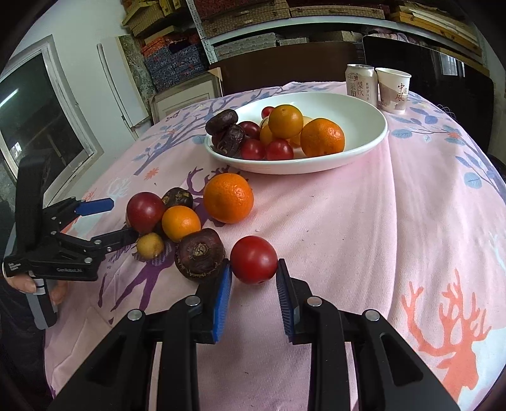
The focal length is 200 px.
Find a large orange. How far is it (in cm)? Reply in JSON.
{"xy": [228, 197], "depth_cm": 15.6}
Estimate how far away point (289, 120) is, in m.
0.172
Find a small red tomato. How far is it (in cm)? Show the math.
Location: (253, 259)
Endpoints: (245, 236), (261, 282)
Size in pixels = √((261 − 245)² + (282 − 236)²) = 49 px
Real size ≈ 2.9 cm
Depth = focal length × real size ÷ size in pixels = 200 × 2.9 ÷ 49 = 11.8 cm
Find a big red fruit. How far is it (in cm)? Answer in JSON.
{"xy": [145, 211], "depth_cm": 15.8}
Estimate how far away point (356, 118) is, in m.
0.242
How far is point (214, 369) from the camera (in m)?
0.097
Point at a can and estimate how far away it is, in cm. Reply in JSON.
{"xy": [361, 82], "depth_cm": 24.6}
